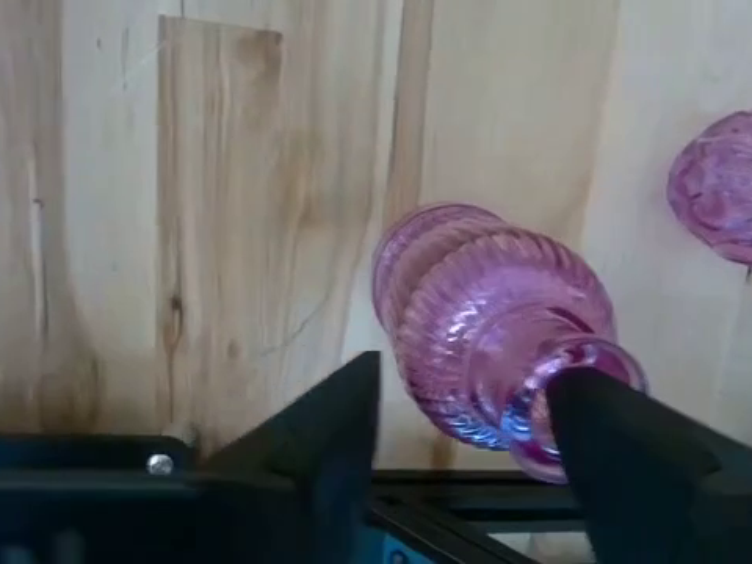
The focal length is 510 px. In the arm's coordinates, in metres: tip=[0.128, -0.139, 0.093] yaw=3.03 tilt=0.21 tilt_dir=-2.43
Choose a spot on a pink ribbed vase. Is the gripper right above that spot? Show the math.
Pink ribbed vase: pixel (492, 328)
Going straight down, the gripper lands at: (471, 374)
Offset right in the picture ≈ 0.004 m
Offset up in the picture ≈ 0.010 m
Picture right, in the arm's axes = (cos(yaw), sin(yaw)) = (cos(3.03), sin(3.03)) = (-0.994, 0.111)
Picture up, in the arm's axes = (-sin(yaw), cos(yaw)) = (-0.111, -0.994)
Move = offset right · picture right + offset up · picture up = 0.004 · (-0.994, 0.111) + 0.010 · (-0.111, -0.994) = (-0.005, -0.009) m
Goal = tip + move = (0.128, -0.139) + (-0.005, -0.009) = (0.123, -0.148) m
Length of the move = √((-0.005)² + (-0.009)²) = 0.010 m
Lined up (within 0.02 m)? 0.010 < 0.02, so yes
